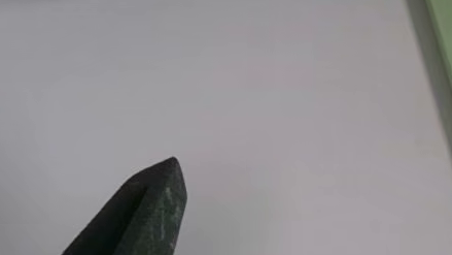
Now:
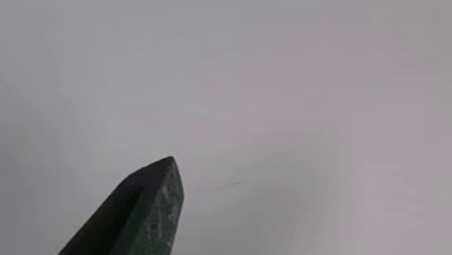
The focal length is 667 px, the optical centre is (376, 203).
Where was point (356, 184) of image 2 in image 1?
[277, 245]
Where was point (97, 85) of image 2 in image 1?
[26, 162]
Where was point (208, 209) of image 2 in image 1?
out of view
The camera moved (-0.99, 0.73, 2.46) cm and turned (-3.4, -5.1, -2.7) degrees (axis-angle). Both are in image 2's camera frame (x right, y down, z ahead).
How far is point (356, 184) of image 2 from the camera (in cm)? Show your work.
In image 1: (277, 245)
Lens distortion: small
Corrected for the turn = (277, 245) rotated by (3.4, 5.1, 2.7) degrees = (336, 202)
Disparity in x = 336 - 356 = -20 px
Pixels from centre = 336 - 376 = -40 px
Depth = (focal length * move right - pixels from centre * move ahead) / disparity = (667 * (-0.99) - (-40) * 2.46) / (-20) = (-660.33 - (-98.4)) / (-20) = -561.93 / (-20) = 28.1 cm
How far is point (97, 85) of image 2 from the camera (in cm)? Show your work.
In image 1: (26, 162)
Lens distortion: small
Corrected for the turn = (26, 162) rotated by (3.4, 5.1, 2.7) degrees = (100, 110)
Disparity in y = 110 - 85 = 25 px
Pixels from centre = 110 - 203 = -93 px
Depth = (focal length * move down - pixels from centre * move ahead) / disparity = (667 * 0.73 - (-93) * 2.46) / 25 = (486.91 - (-228.78)) / 25 = 715.69 / 25 = 28.6 cm
